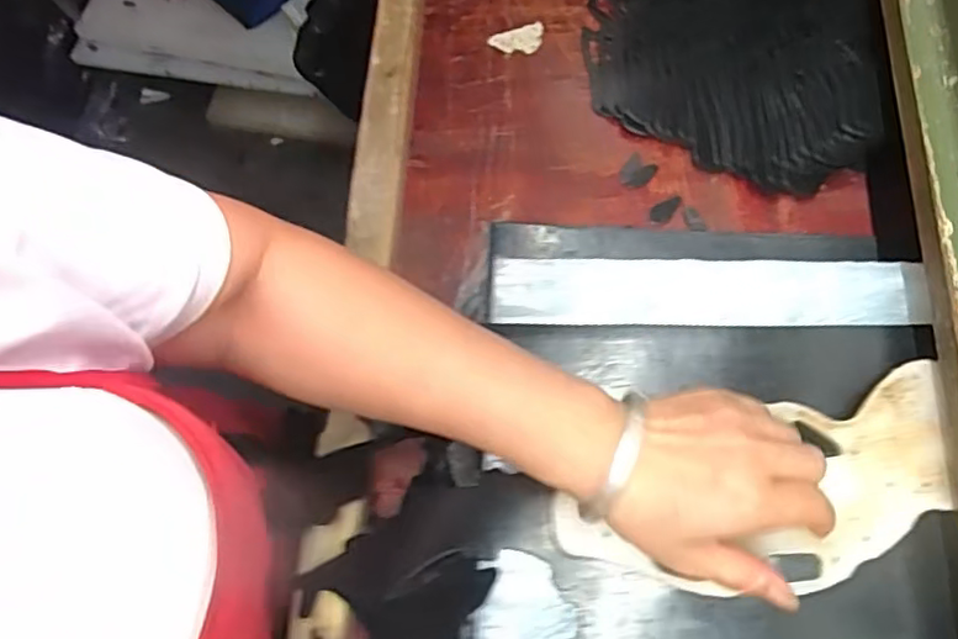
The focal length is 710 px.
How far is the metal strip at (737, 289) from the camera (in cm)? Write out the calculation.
Edge pixels: (489, 292), (927, 292)
Actual span ≈ 28.3 cm
Span in pixels = 927 − 489 = 438 px
Distance = focal length × actual span / span in pixels = 710 × 28.3 / 438 = 45.9 cm
